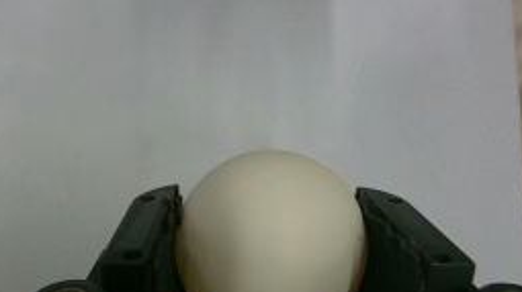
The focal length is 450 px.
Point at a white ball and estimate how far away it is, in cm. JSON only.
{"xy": [271, 248], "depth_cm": 7.3}
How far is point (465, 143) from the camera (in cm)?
16.0
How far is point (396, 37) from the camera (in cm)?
16.1
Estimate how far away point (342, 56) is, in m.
0.160
